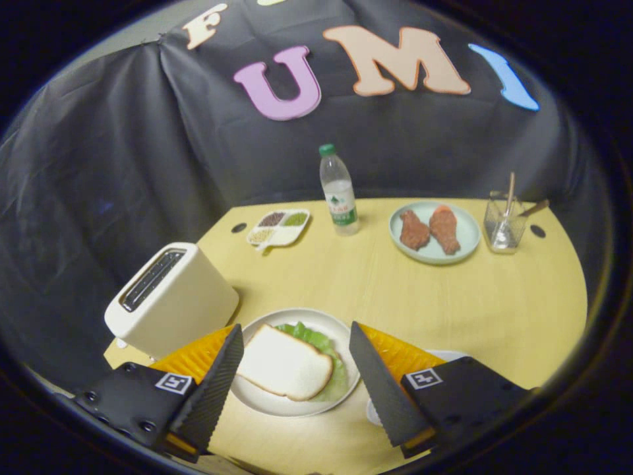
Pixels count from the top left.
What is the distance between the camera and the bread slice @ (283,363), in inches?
9.5 inches
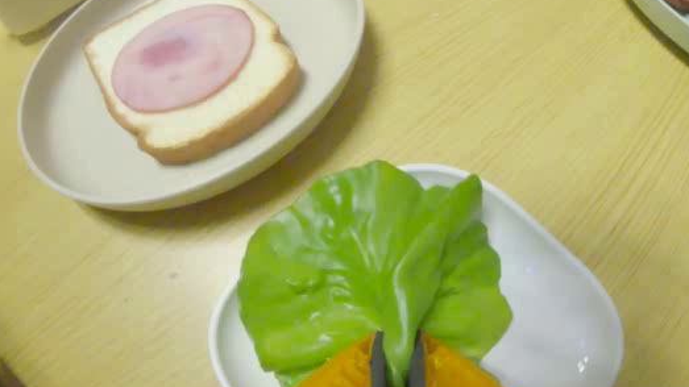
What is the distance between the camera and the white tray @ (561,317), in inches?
5.9 inches
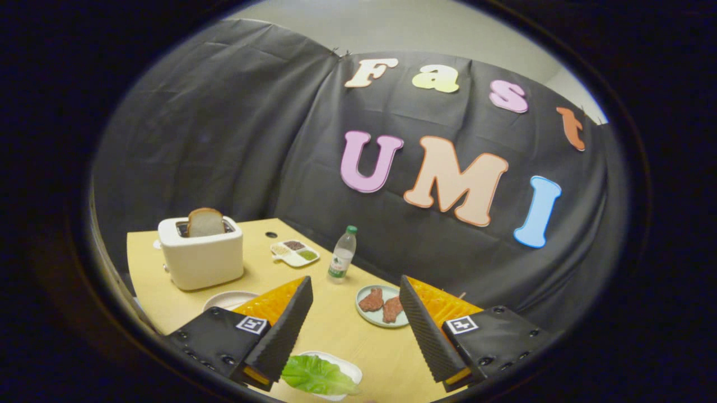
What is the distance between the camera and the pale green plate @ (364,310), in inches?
17.6 inches
